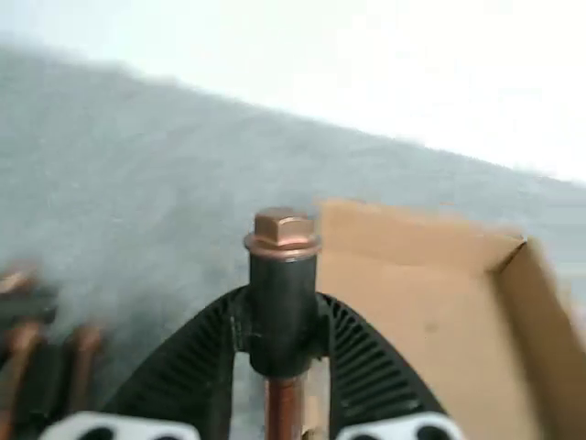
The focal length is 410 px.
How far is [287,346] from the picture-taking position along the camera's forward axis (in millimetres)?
111

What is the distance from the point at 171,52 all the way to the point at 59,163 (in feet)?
0.57

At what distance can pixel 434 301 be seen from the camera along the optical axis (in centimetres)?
27.9

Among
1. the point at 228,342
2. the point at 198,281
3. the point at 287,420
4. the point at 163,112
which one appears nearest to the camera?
the point at 228,342

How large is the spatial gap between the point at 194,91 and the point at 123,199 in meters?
0.19

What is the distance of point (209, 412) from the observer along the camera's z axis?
78mm

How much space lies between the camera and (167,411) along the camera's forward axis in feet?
0.25

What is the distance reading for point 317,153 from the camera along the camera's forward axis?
398 millimetres

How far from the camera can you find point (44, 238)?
25.6 cm

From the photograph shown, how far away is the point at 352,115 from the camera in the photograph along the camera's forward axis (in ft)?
1.43

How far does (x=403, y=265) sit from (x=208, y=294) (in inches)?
5.52

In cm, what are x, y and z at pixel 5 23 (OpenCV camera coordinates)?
(-31.1, -20.6, 42.7)

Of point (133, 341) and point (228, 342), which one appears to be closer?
point (228, 342)

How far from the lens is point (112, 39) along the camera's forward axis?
423 mm

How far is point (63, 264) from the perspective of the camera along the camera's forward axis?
0.801 feet

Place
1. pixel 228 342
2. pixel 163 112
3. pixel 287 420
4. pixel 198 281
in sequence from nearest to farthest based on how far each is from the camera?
pixel 228 342, pixel 287 420, pixel 198 281, pixel 163 112

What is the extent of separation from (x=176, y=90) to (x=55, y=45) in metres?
0.13

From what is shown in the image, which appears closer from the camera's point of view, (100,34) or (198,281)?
(198,281)

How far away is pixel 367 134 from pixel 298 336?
1.198 feet

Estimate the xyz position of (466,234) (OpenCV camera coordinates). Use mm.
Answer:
(112, 9, 284)

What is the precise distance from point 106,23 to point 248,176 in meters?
0.23

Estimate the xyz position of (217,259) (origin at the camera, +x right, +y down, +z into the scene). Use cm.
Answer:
(-5.6, 2.6, 27.0)

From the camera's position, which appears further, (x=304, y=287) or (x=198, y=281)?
(x=198, y=281)
